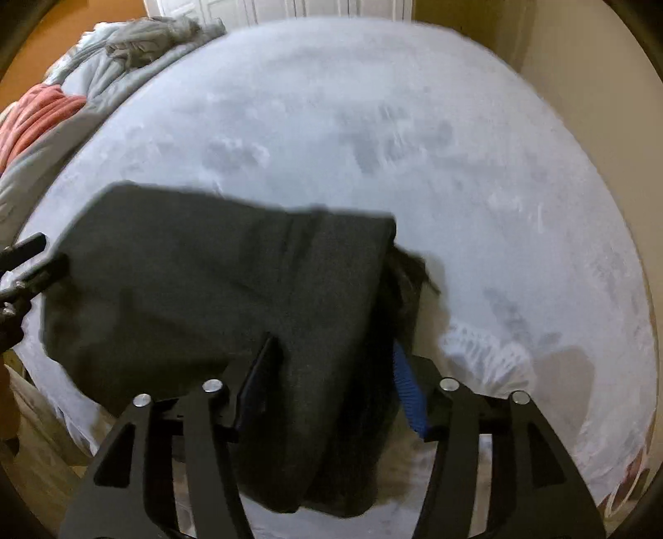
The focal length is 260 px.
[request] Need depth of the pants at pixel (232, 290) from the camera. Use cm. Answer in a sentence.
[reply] From the lens, the pants at pixel (232, 290) are about 13.0 cm away.
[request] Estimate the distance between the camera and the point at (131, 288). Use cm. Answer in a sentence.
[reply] The depth of the point at (131, 288) is 13.0 cm.
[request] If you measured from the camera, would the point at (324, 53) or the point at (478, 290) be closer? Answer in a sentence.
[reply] In this photo, of the point at (324, 53) and the point at (478, 290), the one closer to the camera is the point at (478, 290).
